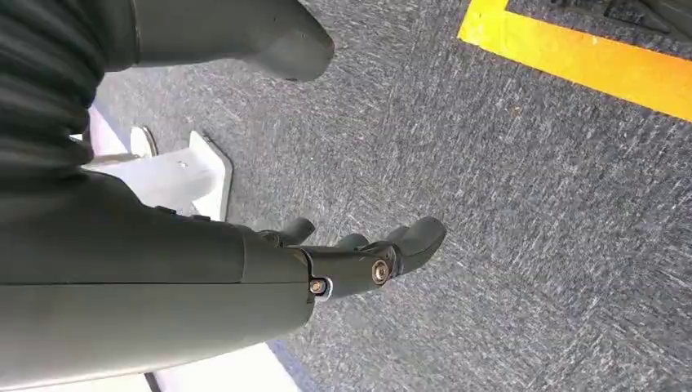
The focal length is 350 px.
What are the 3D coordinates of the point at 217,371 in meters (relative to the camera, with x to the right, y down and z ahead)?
(-0.574, 0.772, 1.560)

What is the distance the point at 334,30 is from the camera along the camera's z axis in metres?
0.77

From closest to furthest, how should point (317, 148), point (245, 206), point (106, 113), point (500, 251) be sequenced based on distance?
point (500, 251)
point (317, 148)
point (245, 206)
point (106, 113)

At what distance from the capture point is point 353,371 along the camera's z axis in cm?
95.1

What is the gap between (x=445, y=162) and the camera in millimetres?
640

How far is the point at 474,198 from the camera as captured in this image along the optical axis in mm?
614

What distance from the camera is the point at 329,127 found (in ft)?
2.73

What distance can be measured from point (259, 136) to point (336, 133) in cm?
32.9

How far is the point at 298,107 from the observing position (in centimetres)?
90.0

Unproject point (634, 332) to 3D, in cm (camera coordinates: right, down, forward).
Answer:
(40.4, 18.9, 49.1)

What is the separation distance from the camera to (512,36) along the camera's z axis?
526 mm

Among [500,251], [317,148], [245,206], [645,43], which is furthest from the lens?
[245,206]

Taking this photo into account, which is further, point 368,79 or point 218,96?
point 218,96

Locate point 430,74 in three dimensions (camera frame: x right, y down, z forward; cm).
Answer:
(15.0, -22.1, 63.0)

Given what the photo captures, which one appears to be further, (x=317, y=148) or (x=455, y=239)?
(x=317, y=148)

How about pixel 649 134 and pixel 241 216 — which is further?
pixel 241 216

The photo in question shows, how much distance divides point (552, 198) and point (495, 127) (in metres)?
0.14

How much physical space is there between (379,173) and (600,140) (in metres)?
0.39

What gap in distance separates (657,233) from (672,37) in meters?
0.24

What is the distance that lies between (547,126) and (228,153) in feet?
3.18

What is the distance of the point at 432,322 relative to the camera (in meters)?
0.73

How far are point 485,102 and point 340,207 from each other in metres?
0.41

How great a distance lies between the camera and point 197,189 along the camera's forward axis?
1185mm
